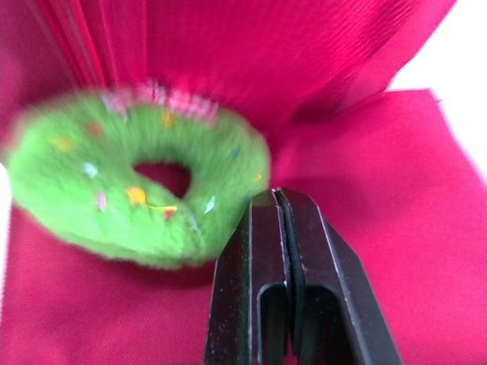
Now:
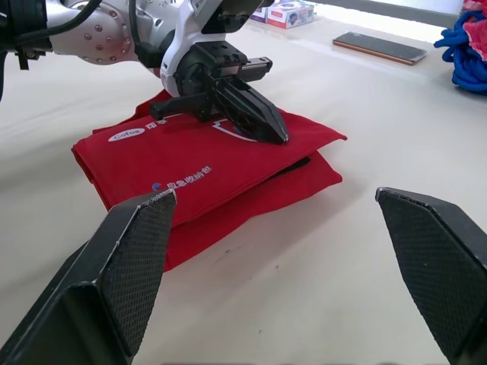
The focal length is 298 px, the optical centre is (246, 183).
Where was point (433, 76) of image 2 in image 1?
out of view
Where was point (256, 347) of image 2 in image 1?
out of view
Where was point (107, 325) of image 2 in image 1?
on the gripper
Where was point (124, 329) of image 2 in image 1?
on the gripper
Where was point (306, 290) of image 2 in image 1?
out of view
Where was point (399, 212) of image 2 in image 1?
on the gripper
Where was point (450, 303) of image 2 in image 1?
on the gripper
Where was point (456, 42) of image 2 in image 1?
out of view
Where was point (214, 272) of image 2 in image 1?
out of view
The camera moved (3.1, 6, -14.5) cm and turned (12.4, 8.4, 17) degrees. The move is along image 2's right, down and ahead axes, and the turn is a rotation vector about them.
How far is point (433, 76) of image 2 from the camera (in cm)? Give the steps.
Same point in image 1: out of view, so can't triangulate
Estimated depth ≈ 46.3 cm
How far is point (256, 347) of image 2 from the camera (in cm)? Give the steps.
Same point in image 1: out of view, so can't triangulate
Estimated depth ≈ 17.4 cm
